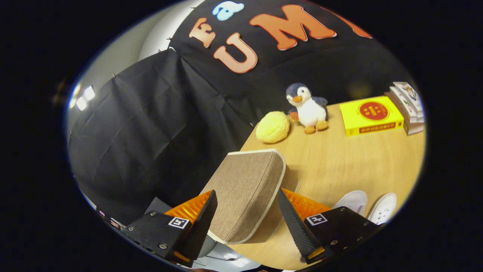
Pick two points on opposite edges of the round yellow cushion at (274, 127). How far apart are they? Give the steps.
True span ≈ 14.6 cm
Edge pixels: (257, 127), (289, 127)
Apparent span = 289 - 257 = 32 px
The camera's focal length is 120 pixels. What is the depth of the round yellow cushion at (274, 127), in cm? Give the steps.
Depth = focal length * true span / apparent span = 120 * 14.6 / 32 = 54.8 cm
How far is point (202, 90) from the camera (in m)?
0.954
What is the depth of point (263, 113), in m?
1.012
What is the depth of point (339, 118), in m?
0.402
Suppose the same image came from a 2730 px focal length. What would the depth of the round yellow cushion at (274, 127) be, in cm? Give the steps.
Depth = focal length * true span / apparent span = 2730 * 14.6 / 32 = 1245.6 cm
